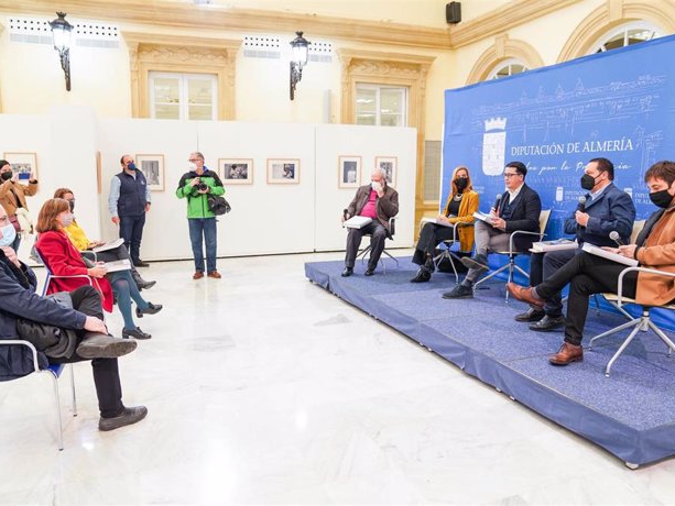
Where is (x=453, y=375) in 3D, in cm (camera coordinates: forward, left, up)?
(401, -85, -91)

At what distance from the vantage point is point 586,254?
3734 millimetres

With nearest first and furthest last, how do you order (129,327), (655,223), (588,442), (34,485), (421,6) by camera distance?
1. (34,485)
2. (588,442)
3. (655,223)
4. (129,327)
5. (421,6)

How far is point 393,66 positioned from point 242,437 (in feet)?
32.2

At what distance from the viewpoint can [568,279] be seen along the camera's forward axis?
12.5ft

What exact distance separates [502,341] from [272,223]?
5957mm

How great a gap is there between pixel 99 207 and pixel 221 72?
3.88 m

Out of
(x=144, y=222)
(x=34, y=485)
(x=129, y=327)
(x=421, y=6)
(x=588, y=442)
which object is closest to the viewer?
(x=34, y=485)

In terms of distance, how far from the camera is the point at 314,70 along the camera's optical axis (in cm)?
1078

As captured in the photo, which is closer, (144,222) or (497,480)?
(497,480)

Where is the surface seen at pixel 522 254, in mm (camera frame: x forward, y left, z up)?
(5714, -1944, -17)

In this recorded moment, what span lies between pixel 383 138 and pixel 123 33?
4.99 metres

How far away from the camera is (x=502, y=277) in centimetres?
663

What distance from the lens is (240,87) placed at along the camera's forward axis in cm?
1039

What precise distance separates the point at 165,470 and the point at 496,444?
1765mm

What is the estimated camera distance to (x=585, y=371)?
3539 millimetres

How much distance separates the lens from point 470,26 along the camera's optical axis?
36.0 feet

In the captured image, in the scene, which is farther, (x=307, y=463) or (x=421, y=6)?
(x=421, y=6)

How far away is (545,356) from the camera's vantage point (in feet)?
12.4

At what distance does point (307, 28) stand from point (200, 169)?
5.04 metres

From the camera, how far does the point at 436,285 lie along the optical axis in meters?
6.15

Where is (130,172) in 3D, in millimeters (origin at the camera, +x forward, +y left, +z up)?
(7814, 3011, 1177)

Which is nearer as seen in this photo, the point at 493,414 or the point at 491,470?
the point at 491,470
